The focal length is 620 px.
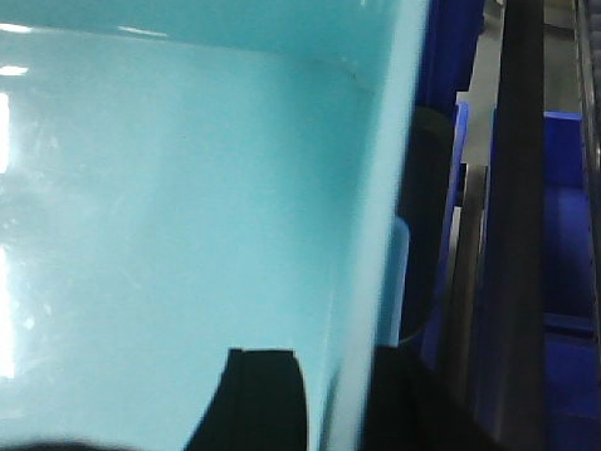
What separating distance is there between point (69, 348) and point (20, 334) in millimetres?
17

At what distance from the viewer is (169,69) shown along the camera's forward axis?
223 mm

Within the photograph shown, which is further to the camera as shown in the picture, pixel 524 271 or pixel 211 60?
pixel 524 271

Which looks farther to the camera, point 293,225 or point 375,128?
point 293,225

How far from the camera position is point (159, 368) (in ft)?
0.61

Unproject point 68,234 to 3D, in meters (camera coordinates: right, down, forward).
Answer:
(-0.074, 0.003, 0.200)

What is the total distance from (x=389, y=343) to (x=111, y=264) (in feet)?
0.58

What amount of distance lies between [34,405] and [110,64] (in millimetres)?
118

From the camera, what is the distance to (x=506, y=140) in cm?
44.9

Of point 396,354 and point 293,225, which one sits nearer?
point 396,354

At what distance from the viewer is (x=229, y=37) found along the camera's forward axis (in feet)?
0.75

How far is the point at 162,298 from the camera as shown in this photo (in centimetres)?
19.2

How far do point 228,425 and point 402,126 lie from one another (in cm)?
6.3

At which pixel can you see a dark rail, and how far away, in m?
(524,194), 0.418 m

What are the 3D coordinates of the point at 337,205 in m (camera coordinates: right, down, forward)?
(0.013, -0.007, 0.215)

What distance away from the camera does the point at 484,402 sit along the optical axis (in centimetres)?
33.5

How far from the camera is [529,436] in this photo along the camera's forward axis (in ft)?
1.04

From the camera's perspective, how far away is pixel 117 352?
189 mm
